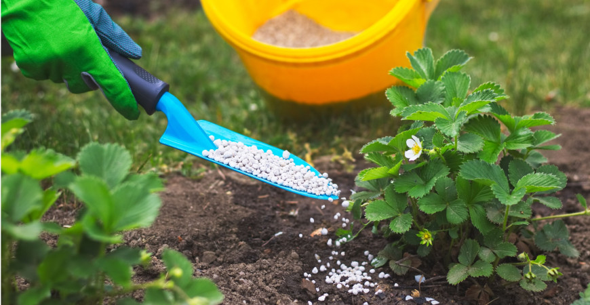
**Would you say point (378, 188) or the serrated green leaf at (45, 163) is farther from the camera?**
point (378, 188)

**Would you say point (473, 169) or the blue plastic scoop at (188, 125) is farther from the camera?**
blue plastic scoop at (188, 125)

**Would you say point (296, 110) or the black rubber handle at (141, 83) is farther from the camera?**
point (296, 110)

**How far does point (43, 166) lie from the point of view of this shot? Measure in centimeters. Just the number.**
58.7

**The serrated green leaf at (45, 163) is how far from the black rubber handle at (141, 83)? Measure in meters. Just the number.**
0.258

